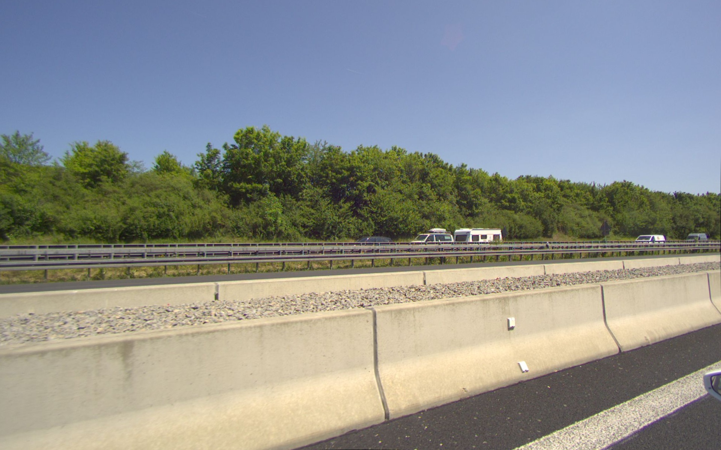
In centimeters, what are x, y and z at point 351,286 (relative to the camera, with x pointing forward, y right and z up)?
(586, -19, -90)

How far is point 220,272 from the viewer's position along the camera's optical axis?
15.5 metres

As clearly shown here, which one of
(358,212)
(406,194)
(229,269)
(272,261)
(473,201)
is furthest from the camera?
(473,201)

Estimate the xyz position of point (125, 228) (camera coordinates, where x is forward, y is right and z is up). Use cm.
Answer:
(3449, -2214, -6)

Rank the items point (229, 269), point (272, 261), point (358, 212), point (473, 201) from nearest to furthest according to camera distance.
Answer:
point (229, 269)
point (272, 261)
point (358, 212)
point (473, 201)

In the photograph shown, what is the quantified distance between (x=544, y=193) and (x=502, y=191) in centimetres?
1296

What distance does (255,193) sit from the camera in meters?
43.8

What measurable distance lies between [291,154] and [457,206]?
2688 centimetres

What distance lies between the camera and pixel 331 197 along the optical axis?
47.6 m

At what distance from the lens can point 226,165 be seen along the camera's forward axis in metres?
45.3

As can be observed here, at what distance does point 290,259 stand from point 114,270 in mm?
8354

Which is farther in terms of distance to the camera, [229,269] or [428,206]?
[428,206]

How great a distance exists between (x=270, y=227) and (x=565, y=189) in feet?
215

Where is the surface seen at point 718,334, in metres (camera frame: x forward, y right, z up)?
(5.35, 5.15, -1.49)

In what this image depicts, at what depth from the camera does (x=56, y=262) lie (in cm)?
1392

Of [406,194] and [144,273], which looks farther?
[406,194]

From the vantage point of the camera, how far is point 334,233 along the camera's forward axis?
44.7 metres

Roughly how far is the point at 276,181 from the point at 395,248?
24294mm

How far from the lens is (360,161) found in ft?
153

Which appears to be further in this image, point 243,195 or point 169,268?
point 243,195

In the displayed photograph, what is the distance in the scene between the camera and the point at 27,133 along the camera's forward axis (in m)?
37.6

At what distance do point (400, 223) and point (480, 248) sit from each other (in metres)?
23.6

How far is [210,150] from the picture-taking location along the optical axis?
43.7m
